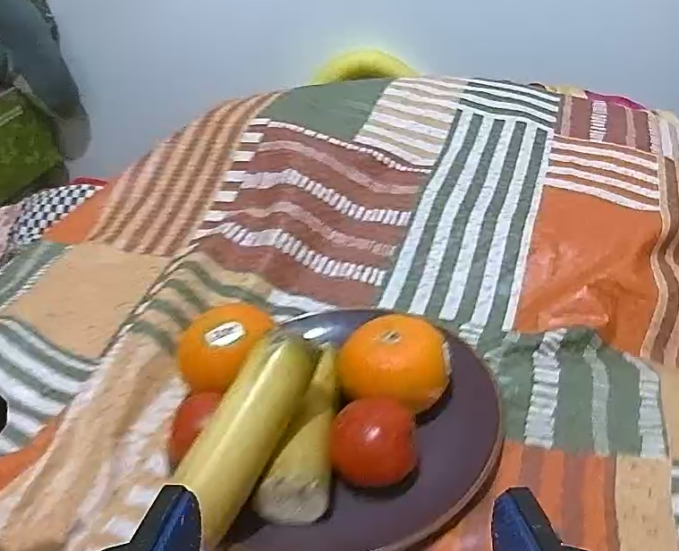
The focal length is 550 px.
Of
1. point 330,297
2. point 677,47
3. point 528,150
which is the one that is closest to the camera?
point 330,297

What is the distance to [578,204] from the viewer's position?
0.46 m

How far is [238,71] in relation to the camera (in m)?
1.36

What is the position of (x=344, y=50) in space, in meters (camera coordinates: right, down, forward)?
(0.012, -0.550, 1.269)

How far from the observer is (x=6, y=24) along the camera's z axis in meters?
1.23

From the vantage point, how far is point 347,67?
49.63 inches

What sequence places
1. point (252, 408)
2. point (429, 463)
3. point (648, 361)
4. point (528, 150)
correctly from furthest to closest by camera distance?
point (528, 150), point (648, 361), point (429, 463), point (252, 408)

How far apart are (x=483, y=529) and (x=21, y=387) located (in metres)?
0.34

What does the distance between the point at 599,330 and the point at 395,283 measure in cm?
16.1

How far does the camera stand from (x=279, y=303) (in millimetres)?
425

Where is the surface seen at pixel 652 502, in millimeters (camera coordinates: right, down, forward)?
(165, 112, 237)

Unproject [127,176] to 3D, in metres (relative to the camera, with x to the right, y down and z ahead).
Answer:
(-0.225, -0.112, 0.559)

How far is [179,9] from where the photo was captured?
1.29 meters

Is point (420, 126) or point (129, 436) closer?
point (129, 436)

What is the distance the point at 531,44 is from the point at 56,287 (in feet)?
3.66

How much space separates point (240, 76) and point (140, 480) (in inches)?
49.66

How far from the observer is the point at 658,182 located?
481 mm

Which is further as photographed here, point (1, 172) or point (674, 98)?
point (1, 172)

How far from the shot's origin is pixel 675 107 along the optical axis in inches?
43.45

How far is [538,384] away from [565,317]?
78 millimetres

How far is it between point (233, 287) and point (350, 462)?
0.674 feet

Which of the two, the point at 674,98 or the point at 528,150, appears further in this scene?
the point at 674,98

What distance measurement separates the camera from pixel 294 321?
0.38 meters
